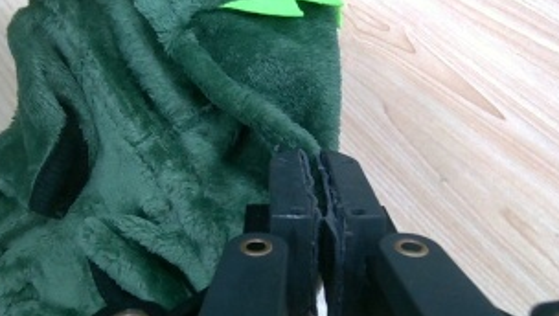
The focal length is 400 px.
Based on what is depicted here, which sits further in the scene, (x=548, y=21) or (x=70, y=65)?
(x=548, y=21)

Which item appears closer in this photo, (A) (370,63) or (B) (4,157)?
(B) (4,157)

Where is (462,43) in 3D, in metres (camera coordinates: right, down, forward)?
(0.127, -0.080, 0.277)

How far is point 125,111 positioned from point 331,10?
77 millimetres

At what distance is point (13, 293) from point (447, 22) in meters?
0.30

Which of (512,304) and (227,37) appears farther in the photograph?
(512,304)

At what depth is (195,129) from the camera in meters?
0.13

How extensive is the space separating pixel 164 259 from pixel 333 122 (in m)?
0.06

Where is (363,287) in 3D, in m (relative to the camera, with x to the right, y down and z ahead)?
(0.016, 0.025, 0.077)

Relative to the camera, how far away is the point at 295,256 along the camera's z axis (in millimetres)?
79

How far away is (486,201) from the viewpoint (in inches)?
8.75

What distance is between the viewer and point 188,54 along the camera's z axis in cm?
11.8

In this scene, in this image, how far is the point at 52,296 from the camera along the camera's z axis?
160 millimetres

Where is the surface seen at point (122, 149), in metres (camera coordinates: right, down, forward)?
(-0.051, -0.003, 0.129)

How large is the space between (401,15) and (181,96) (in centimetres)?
21.2

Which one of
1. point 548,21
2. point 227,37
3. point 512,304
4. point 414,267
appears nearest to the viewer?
point 414,267

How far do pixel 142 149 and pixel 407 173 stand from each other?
0.512 feet

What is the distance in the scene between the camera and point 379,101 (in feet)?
0.83

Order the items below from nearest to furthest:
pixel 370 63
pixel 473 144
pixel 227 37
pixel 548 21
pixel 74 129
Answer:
1. pixel 227 37
2. pixel 74 129
3. pixel 473 144
4. pixel 370 63
5. pixel 548 21

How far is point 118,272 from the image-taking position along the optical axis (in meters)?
0.11

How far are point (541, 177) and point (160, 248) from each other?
22.0 centimetres

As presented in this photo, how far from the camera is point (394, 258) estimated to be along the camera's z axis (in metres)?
0.07

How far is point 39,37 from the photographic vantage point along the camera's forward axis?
15.5 centimetres
